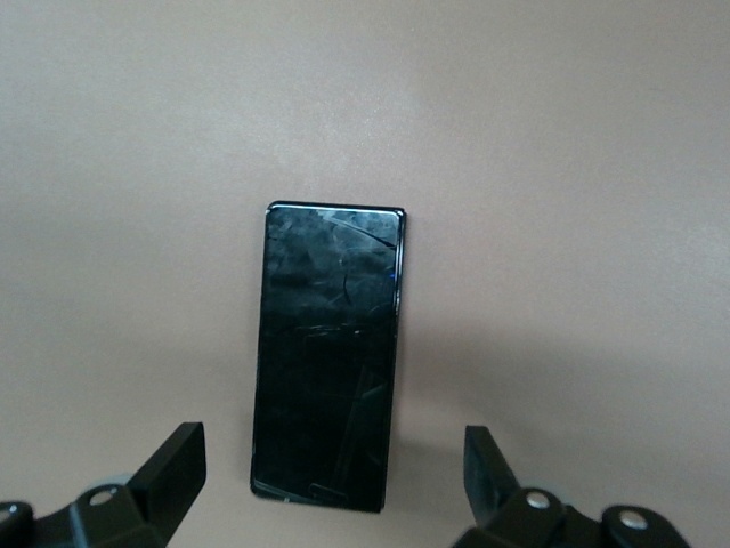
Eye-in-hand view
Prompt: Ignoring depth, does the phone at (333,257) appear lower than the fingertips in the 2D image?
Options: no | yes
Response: no

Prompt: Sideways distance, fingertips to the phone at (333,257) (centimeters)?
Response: 0.6 cm left

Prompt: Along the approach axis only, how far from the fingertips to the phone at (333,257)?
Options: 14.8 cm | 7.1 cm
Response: 7.1 cm

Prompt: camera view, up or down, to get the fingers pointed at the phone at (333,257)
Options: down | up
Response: up

